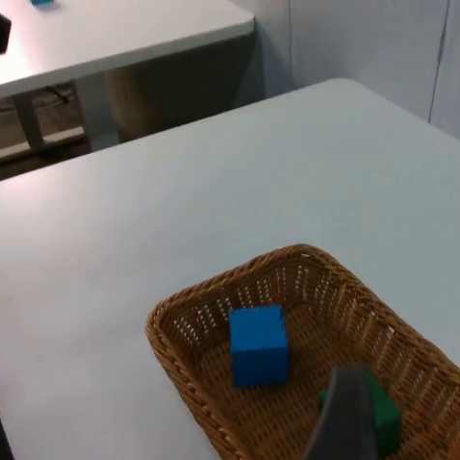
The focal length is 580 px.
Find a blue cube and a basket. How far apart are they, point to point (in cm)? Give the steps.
Blue cube: at (259, 342), depth ≈ 50.6 cm
Basket: at (338, 322), depth ≈ 57.7 cm
Difference in the image plane ≈ 7.3 cm
Depth difference = 57.7 − 50.6 = 7.1 cm
Total distance = √(difference in the image plane² + depth difference²) = √(7.3² + 7.1²) = 10.2 cm
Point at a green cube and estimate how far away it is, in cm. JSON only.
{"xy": [388, 416], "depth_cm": 44.8}
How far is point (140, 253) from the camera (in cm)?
68.2
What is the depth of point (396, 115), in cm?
94.6
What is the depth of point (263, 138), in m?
0.888
